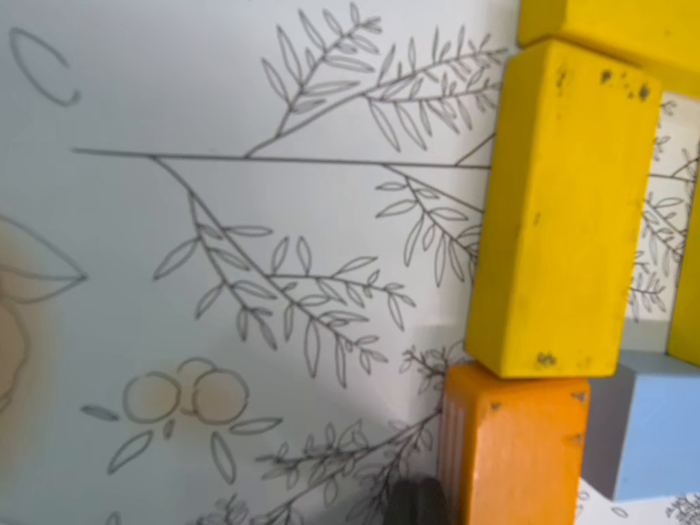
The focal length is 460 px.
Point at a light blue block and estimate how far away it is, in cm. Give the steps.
Position in the image: (685, 426)
Edges: (680, 493), (693, 365)
Apparent size = sqrt((693 - 680)**2 + (493 - 365)**2) = 129 px
Physical size ~ 2.8 cm
Depth = focal length * physical size / apparent size = 460 * 2.8 / 129 = 10.0 cm
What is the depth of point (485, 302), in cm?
9.2
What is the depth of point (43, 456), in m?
0.07
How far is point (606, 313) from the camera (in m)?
0.09
